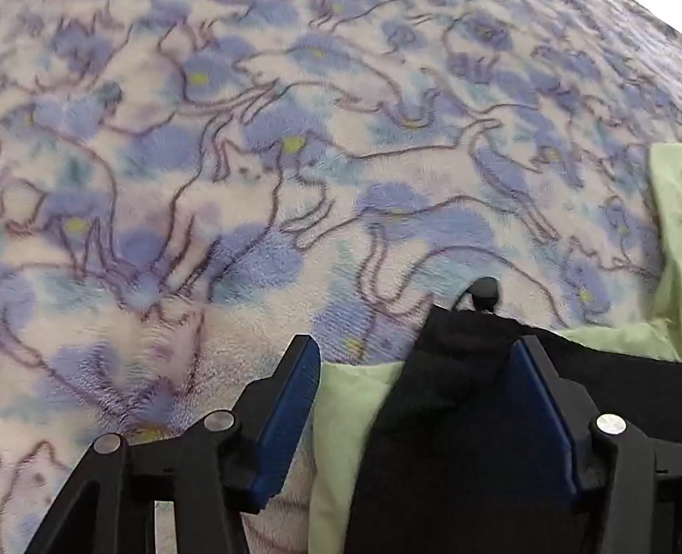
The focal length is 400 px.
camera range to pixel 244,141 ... 0.220 meters
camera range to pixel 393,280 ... 0.199 meters
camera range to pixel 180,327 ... 0.168 meters
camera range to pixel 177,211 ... 0.193 meters
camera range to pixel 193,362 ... 0.162 meters
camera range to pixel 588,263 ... 0.224 meters
